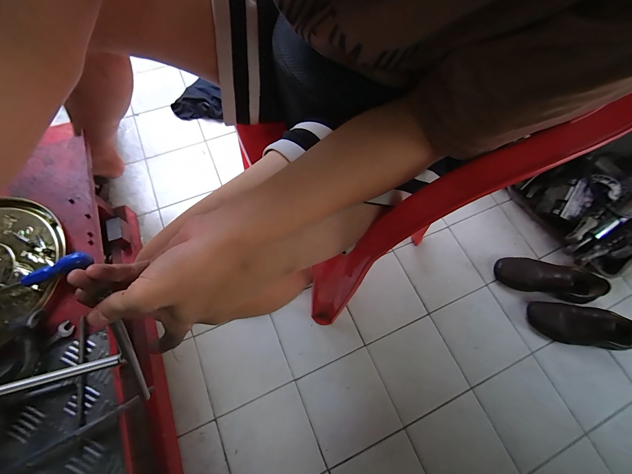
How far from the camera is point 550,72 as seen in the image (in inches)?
7.29

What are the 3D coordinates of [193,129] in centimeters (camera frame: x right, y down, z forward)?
(-42.6, -37.3, 98.5)

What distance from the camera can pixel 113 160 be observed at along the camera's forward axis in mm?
674

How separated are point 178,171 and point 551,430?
1.239 m

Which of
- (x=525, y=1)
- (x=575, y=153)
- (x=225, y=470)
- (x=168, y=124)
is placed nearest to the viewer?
(x=525, y=1)

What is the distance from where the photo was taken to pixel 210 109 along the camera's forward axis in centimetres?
97.9

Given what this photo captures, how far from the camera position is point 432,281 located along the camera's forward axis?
83.5cm

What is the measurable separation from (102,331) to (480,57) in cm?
55.8

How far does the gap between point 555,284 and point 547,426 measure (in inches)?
14.07

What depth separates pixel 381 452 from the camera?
26.07 inches

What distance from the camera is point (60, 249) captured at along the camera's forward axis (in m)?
0.465

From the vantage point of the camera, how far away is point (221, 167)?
2.980 ft

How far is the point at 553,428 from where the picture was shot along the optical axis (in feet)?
2.220

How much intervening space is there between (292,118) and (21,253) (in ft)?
1.618

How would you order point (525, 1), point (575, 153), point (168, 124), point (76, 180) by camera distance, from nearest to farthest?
1. point (525, 1)
2. point (575, 153)
3. point (76, 180)
4. point (168, 124)

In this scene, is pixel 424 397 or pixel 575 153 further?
pixel 424 397

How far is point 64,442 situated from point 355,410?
549mm

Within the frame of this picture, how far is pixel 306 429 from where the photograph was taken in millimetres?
664

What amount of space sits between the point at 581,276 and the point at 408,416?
66.1cm

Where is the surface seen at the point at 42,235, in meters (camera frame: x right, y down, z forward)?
(-0.454, -0.002, 0.470)

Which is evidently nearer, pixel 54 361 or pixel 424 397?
pixel 54 361

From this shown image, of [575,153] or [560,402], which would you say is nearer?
[575,153]

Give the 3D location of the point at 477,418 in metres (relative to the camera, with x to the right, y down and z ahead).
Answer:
(0.409, 0.462, 0.719)
